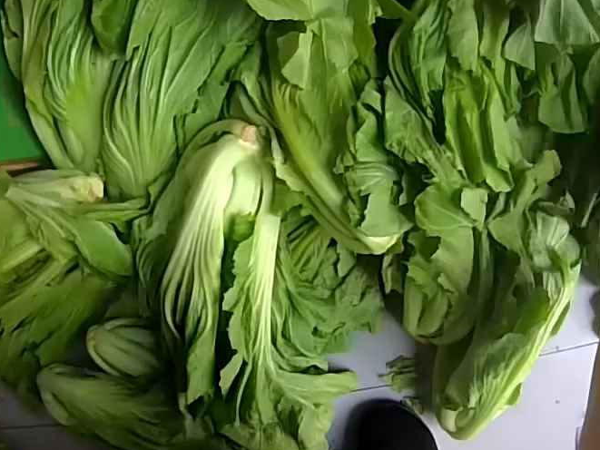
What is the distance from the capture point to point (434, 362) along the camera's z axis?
0.564 meters

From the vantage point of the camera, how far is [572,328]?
553 mm

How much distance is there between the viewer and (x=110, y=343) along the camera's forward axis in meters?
0.530

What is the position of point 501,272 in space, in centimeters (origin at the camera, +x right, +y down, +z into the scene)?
(17.0, 3.8, 44.6)

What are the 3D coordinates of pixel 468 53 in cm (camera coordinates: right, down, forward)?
(13.6, -14.2, 42.7)

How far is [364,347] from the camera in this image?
57.2cm

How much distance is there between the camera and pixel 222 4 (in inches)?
17.71

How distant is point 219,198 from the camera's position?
1.418 ft

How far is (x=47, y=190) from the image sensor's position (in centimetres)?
45.1

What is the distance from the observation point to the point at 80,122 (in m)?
0.470

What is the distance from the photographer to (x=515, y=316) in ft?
1.418
